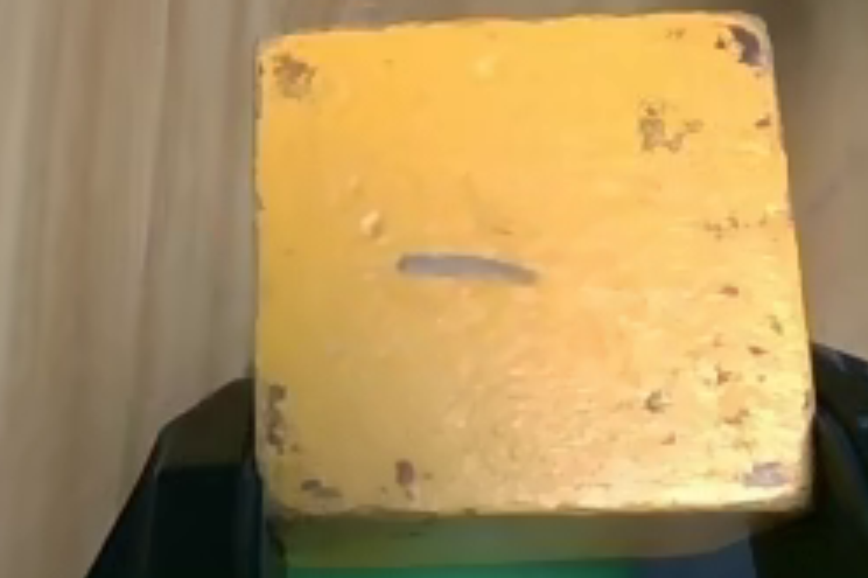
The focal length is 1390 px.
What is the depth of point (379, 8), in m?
0.261
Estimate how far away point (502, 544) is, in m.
0.119
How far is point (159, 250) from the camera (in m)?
0.244
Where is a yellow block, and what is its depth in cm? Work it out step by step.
Pixel: (530, 327)
Opposite edges: (259, 299), (798, 280)
Size in the image = √((798 - 259)² + (299 - 280)²) = 539 px
Real size ≈ 4.3 cm
Distance from the camera = focal length · real size / size in the image = 1390 · 4.3 / 539 = 11.1 cm
